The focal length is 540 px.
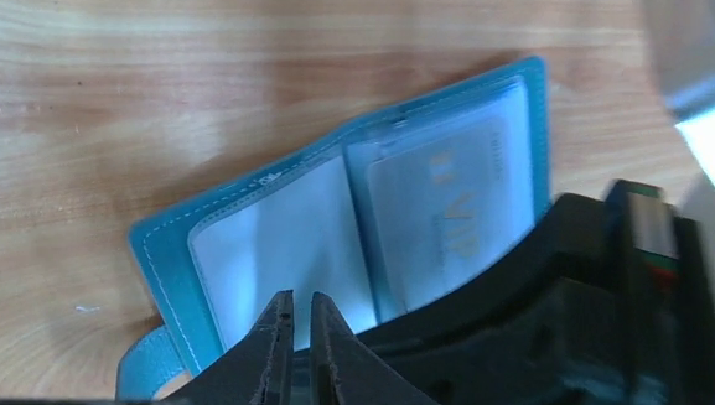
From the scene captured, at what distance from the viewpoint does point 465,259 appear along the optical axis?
20.8cm

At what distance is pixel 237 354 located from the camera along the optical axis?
0.094m

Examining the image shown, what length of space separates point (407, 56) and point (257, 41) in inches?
2.11

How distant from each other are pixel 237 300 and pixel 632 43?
0.634 ft

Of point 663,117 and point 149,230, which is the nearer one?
point 149,230

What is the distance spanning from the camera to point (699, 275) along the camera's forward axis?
4.56 inches

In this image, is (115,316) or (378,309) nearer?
(115,316)

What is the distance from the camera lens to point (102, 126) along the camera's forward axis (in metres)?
0.147

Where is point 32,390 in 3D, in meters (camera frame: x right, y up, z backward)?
(-0.105, -0.061, -0.159)

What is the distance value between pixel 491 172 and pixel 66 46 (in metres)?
0.144

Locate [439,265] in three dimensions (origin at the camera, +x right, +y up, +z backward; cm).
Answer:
(3.0, -2.4, -20.3)

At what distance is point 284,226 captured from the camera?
0.570 ft

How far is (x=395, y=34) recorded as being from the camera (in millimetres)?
183

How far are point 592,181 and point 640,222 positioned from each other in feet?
0.457

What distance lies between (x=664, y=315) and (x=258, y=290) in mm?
114

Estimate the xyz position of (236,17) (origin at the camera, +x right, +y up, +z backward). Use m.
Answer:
(-0.035, 0.053, -0.156)

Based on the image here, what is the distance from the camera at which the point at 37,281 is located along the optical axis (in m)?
0.150

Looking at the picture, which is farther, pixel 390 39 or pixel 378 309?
pixel 378 309

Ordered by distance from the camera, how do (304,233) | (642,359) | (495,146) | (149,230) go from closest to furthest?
1. (642,359)
2. (149,230)
3. (304,233)
4. (495,146)

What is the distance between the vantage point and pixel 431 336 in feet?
0.462

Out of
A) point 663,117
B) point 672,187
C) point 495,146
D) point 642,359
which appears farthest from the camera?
point 672,187

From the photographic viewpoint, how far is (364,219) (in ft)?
0.617

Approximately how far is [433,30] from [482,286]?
9.5 cm
